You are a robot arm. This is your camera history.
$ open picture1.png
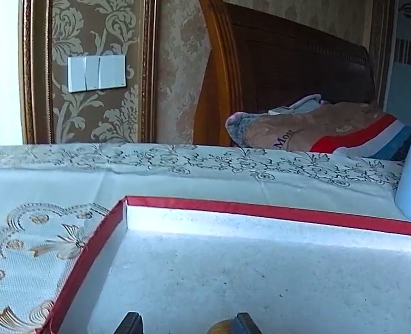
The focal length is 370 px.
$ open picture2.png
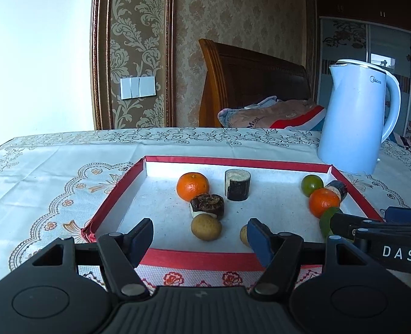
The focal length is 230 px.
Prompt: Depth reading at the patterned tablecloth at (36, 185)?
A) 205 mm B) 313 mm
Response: B

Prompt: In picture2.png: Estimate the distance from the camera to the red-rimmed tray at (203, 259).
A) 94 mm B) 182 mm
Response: B

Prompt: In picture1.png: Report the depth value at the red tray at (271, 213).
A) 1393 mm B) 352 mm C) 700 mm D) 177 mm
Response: B

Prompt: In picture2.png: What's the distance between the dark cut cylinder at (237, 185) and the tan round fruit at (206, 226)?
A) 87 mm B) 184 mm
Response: A

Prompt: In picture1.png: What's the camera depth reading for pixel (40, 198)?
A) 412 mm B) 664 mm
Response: A

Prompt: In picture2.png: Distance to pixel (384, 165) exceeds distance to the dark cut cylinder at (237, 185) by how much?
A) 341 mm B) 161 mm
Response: B

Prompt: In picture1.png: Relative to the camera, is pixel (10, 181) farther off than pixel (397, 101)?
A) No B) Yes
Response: A

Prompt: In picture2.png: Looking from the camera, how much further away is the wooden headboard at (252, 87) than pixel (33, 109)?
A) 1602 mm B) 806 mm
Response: B

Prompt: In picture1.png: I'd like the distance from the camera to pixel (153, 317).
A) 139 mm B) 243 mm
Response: B

